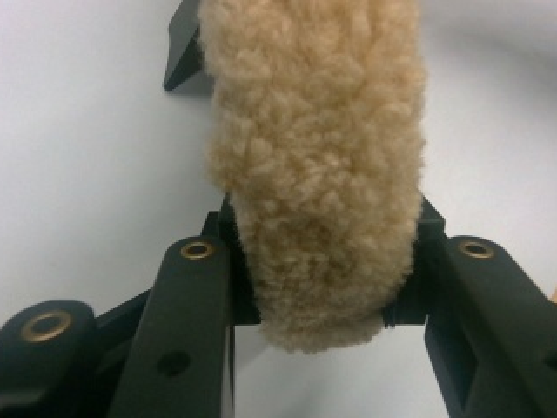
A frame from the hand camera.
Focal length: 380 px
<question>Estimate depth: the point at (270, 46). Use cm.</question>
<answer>6.7 cm</answer>
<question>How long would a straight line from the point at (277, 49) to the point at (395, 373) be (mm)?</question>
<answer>131 mm</answer>
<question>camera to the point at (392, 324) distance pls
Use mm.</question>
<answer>88 mm</answer>
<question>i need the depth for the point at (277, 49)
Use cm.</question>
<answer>6.7 cm</answer>
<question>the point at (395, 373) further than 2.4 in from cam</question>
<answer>Yes</answer>
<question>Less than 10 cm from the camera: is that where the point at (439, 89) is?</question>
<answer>No</answer>
